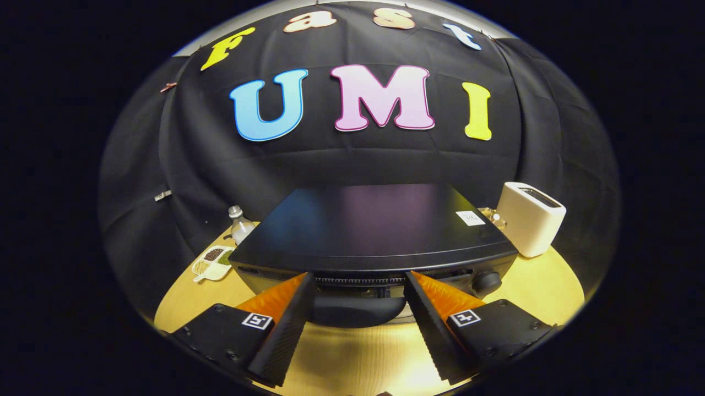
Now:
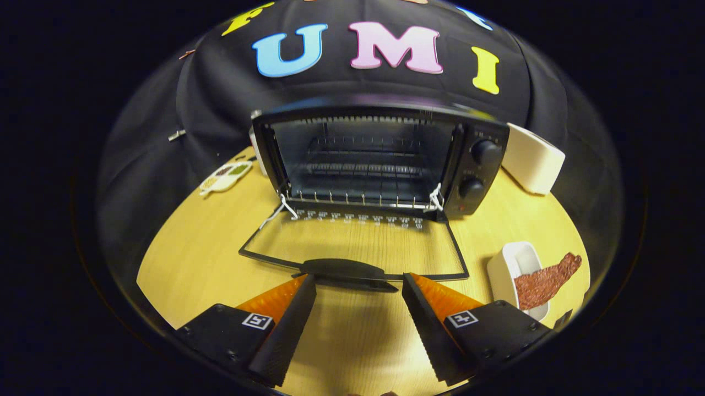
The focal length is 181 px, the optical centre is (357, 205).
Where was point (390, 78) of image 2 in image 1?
[378, 142]
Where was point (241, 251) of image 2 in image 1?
hidden
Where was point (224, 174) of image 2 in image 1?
[215, 260]
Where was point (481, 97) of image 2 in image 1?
[474, 148]
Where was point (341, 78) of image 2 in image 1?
[325, 146]
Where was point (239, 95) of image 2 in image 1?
[220, 161]
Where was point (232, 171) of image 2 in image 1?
[221, 259]
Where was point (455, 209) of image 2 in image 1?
hidden
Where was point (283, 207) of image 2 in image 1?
hidden
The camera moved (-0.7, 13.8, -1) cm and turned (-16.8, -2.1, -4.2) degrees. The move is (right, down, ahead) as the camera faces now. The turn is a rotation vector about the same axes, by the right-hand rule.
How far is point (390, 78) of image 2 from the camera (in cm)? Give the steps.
Same point in image 1: (378, 142)
Lens distortion: too large to triangulate
Depth ≈ 50.2 cm
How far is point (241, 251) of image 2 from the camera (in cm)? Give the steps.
Same point in image 1: hidden, so can't triangulate
Depth ≈ 23.5 cm
